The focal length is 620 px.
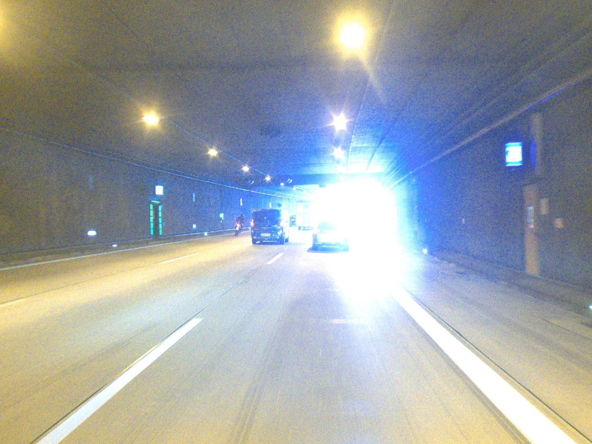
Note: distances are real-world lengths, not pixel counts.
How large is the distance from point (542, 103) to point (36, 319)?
11431 millimetres

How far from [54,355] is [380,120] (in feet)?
61.7

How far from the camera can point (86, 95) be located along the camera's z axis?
18.2 m

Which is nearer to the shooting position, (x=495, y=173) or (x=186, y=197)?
(x=495, y=173)

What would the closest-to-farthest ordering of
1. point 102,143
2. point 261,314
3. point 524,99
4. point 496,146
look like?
point 261,314 < point 524,99 < point 496,146 < point 102,143

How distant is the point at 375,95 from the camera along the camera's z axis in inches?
756

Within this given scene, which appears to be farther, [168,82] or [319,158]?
[319,158]

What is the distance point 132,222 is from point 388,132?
15.5 meters

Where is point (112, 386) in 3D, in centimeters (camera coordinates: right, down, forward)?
(-167, 143, 576)

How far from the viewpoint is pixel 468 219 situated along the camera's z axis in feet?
75.2

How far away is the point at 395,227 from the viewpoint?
55373 mm

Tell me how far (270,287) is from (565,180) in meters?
6.92

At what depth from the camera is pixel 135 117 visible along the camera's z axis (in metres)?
22.3

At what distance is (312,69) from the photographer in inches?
592

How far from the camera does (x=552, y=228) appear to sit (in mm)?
14231

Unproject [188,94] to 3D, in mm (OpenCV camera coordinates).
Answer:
(-3169, -3588, 18561)

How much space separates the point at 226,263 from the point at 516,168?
9872mm

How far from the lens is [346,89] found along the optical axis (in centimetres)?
1823

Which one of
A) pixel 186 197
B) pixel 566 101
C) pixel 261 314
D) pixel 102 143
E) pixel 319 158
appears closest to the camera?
pixel 261 314

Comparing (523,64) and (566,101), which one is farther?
(523,64)

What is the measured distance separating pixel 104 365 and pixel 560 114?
11115 millimetres

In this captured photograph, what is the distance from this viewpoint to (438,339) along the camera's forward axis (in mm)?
7909

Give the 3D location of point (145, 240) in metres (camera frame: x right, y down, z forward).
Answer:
(-8.77, 1.02, 36.84)
